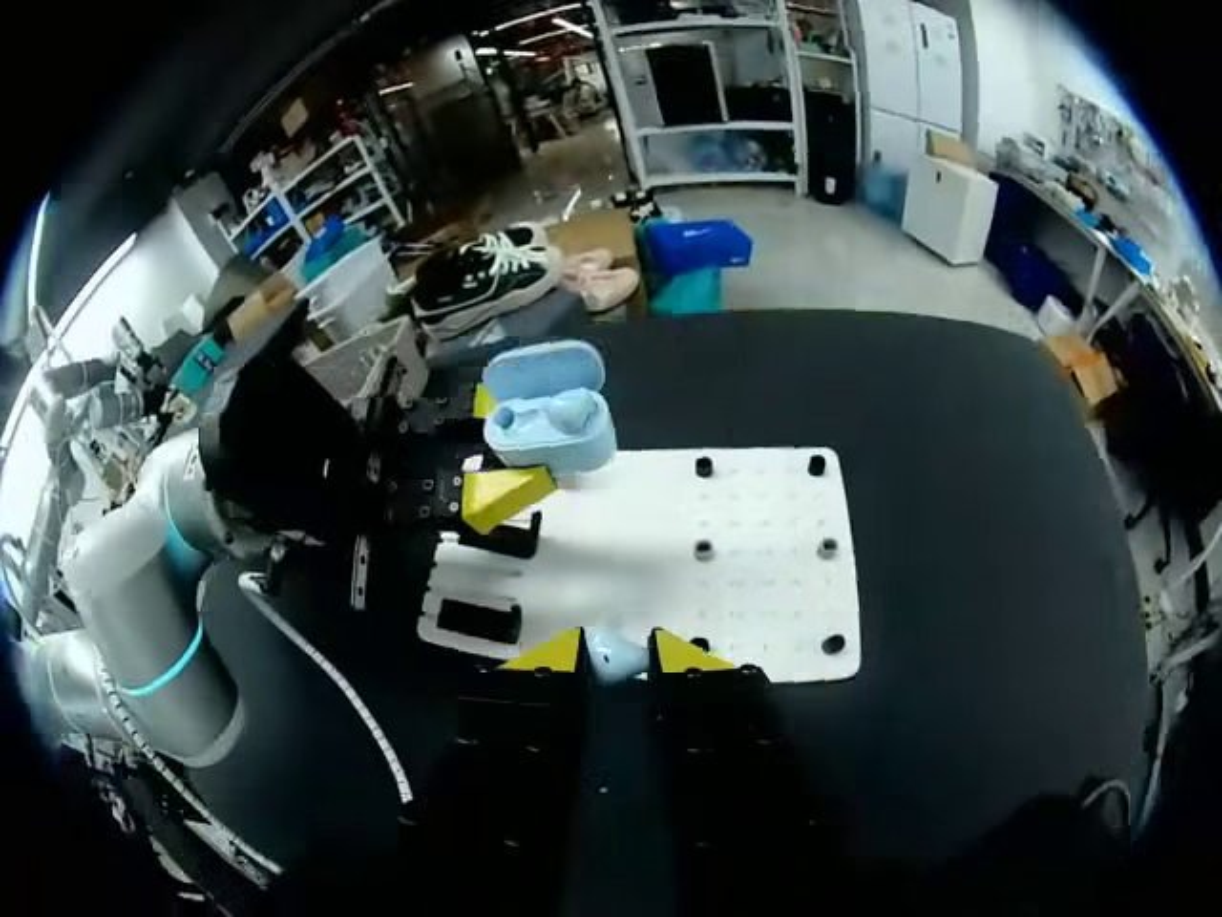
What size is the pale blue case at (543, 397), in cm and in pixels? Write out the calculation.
Actual span: about 5.1 cm
Edge pixels: (536, 344), (555, 475)
Span in the image = sqrt((555 - 536)^2 + (475 - 344)^2) = 132 px
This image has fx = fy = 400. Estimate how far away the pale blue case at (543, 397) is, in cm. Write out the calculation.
Distance from the camera = focal length * actual span / span in the image = 400 * 5.1 / 132 = 15.5 cm
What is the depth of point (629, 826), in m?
0.17
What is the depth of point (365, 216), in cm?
244.5
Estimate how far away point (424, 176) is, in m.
2.52
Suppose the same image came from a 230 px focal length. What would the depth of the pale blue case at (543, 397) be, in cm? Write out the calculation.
Distance from the camera = focal length * actual span / span in the image = 230 * 5.1 / 132 = 8.9 cm
